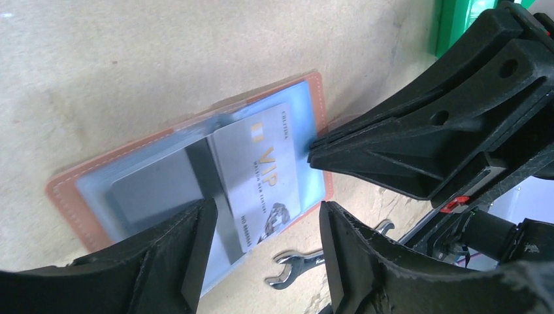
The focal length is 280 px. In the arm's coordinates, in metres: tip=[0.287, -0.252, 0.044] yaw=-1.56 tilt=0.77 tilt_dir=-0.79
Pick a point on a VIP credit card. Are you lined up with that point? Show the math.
VIP credit card: pixel (253, 145)
Spot straight below the gripper: (243, 187)
Gap right in the picture ~ 0.007 m
Gap up in the picture ~ 0.025 m
Picture right, in the arm's axes = (cos(yaw), sin(yaw)) = (cos(-1.56), sin(-1.56)) = (0.011, -1.000)
Picture up, in the arm's axes = (-sin(yaw), cos(yaw)) = (1.000, 0.011)
Move = gap right * picture right + gap up * picture up = 0.007 * (0.011, -1.000) + 0.025 * (1.000, 0.011) = (0.025, -0.007) m
Goal = tip + move = (0.287, -0.252) + (0.025, -0.007) = (0.312, -0.259) m
Length of the move = sqrt(0.025**2 + (-0.007)**2) = 0.026 m
Lined up (within 0.02 m)? 0.026 >= 0.02, so no
